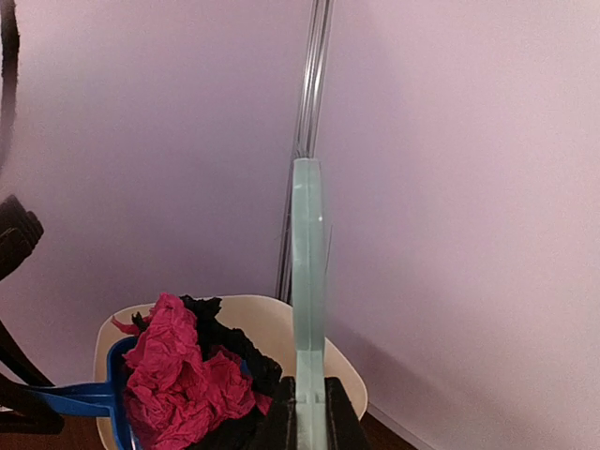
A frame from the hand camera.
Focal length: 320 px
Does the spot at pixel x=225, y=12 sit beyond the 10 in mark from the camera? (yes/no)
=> yes
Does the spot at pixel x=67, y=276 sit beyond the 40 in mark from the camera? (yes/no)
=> no
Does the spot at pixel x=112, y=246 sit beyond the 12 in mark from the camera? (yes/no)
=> yes
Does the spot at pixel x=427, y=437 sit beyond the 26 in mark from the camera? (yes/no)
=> no
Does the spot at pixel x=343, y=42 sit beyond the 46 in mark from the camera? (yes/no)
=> no
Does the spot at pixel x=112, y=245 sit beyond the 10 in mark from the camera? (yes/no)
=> yes
